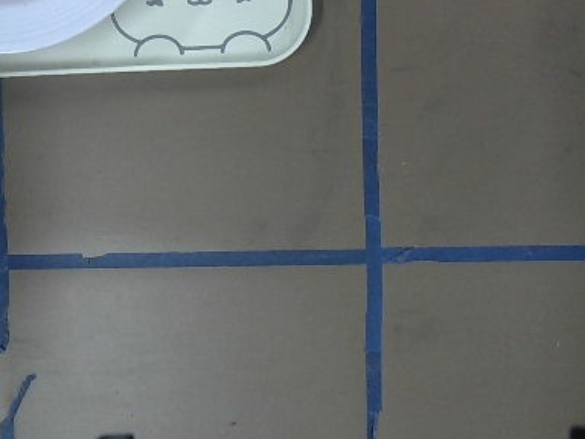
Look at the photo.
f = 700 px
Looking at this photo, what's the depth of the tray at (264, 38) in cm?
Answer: Roughly 44.5cm
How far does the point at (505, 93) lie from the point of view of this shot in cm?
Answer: Roughly 44.3cm
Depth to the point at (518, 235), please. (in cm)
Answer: Roughly 45.3cm
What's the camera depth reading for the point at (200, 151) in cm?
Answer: Roughly 45.5cm
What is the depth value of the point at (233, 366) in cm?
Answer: Roughly 46.9cm
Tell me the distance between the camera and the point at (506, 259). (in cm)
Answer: Roughly 45.5cm
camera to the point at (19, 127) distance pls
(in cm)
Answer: Roughly 45.7cm
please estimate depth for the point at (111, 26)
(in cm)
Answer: Roughly 44.9cm
